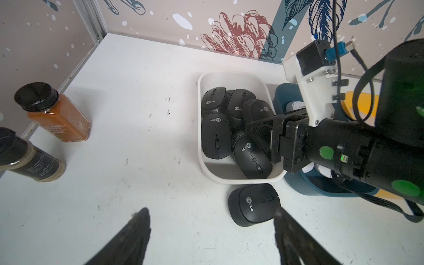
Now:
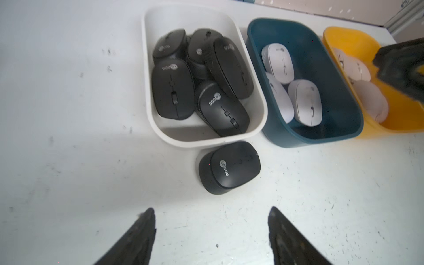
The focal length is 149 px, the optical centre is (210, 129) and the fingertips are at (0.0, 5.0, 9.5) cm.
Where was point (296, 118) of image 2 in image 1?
[316, 169]
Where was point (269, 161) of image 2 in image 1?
[289, 205]
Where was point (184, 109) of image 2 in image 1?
[223, 152]
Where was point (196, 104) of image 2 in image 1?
[231, 147]
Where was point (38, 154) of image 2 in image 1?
[117, 171]
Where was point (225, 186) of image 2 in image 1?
[249, 220]
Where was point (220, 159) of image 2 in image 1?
[247, 196]
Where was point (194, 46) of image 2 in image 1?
[233, 103]
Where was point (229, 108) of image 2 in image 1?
[256, 155]
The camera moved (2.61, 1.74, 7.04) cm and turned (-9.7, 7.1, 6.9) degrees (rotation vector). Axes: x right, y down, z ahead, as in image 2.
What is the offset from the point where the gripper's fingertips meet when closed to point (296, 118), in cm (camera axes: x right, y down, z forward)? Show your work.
In image 1: (316, 169)
Lens distortion: small, but non-square pixels can throw off triangulation
Depth by eye ≈ 28.9 cm
Right of the camera = (x − centre x) × depth ÷ focal length = (296 − 210) × 28.9 ÷ 149 = 16.7 cm
Down from the camera = (y − centre y) × depth ÷ focal length = (118 − 129) × 28.9 ÷ 149 = -2.1 cm
From the fingertips = (right, down, depth) − fingertips = (16.7, -2.1, 28.9) − (0.0, 5.0, 9.5) = (16.7, -7.1, 19.4) cm
Between the fingers? no
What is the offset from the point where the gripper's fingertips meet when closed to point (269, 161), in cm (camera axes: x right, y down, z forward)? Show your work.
In image 1: (289, 205)
Lens distortion: small
With the camera's turn undone = (289, 205) rotated by (9.7, -7.1, -6.9) degrees = (269, 165)
Parallax in y = 165 − 161 = 4 px, too small to triangulate
Depth by eye ≈ 25.5 cm
Right of the camera ≈ 10.0 cm
Down from the camera ≈ 5.2 cm
From the fingertips = (right, down, depth) − fingertips = (10.0, 5.2, 25.5) − (0.0, 5.0, 9.5) = (10.0, 0.2, 16.0) cm
Between the fingers? no
